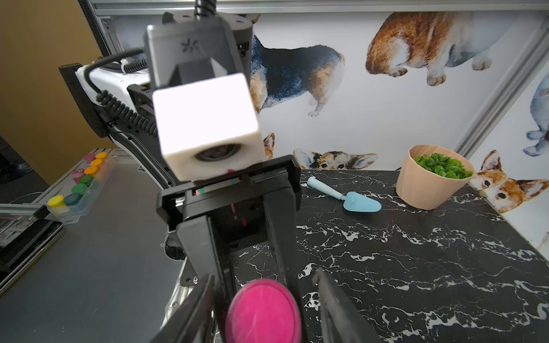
Looking at pixel (336,57) and pixel (389,193), what sits nearer the lens is pixel (336,57).
The camera sees pixel (352,203) at a depth of 20.4 inches.
The estimated distance from pixel (352,203) to pixel (389,193) is 5.1 inches.
Between pixel (262,325) and pixel (69,217), the one that lies farther from the camera is pixel (69,217).
Pixel (40,236) sits 17.8 inches from the camera.
The distance between the lens and pixel (313,157) is 26.4 inches.
The 3D distance between pixel (69,217) and pixel (336,57) comes to 31.0 inches.
